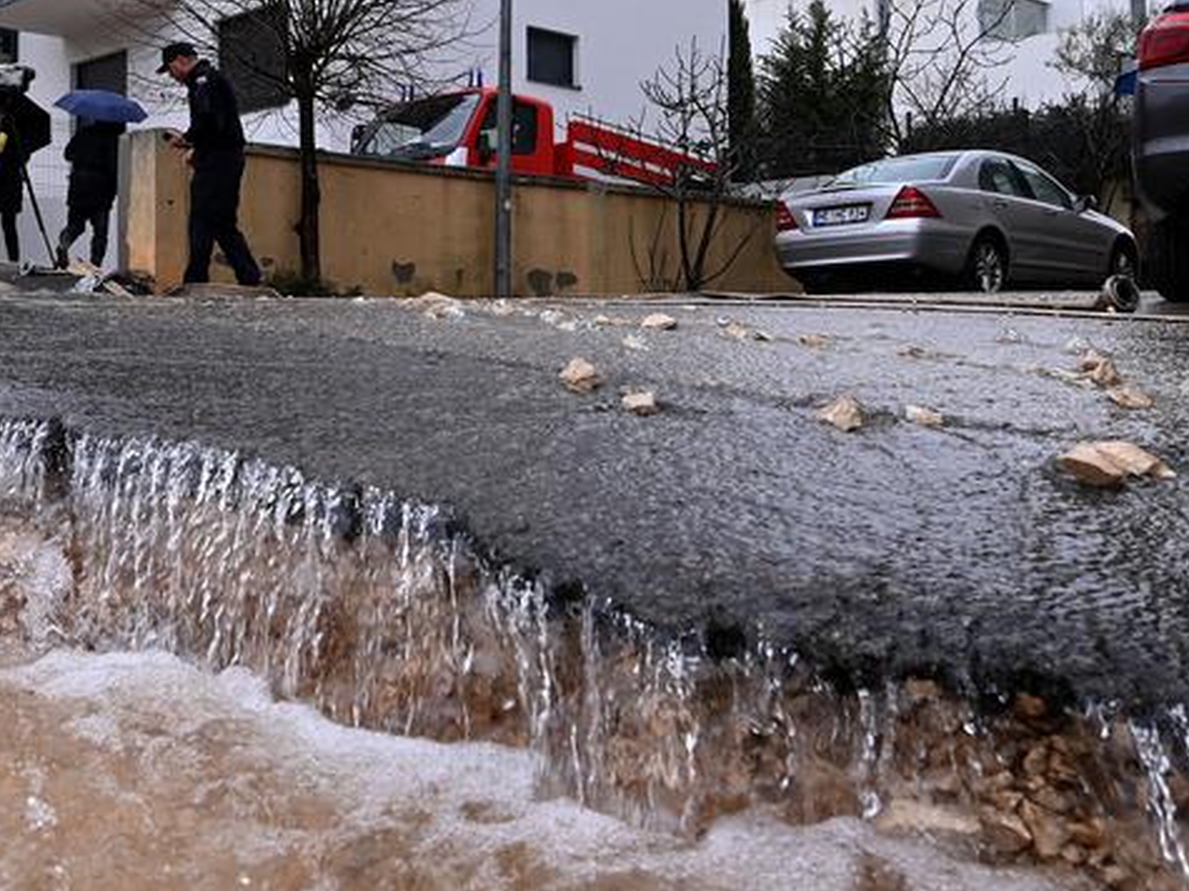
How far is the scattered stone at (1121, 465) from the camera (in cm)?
283.0
